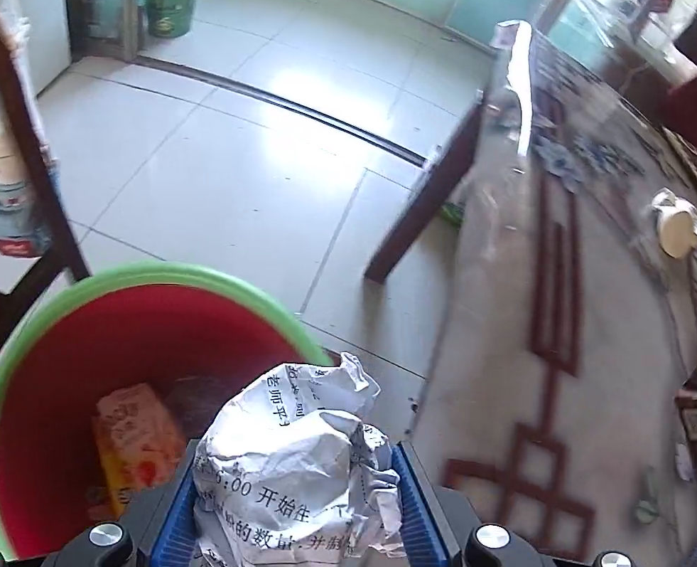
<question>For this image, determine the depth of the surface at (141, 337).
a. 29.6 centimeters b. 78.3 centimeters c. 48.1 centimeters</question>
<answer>a</answer>
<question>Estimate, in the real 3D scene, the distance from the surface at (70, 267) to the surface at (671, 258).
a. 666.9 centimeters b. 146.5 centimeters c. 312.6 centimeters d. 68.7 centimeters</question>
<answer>d</answer>
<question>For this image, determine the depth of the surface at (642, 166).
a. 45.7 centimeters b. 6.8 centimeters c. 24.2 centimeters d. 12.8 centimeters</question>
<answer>a</answer>
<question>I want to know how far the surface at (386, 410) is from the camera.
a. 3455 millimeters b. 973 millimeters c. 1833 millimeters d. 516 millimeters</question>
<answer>b</answer>
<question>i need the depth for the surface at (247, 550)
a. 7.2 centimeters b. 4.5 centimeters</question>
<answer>a</answer>
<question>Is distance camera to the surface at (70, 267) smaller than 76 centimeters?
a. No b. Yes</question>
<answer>b</answer>
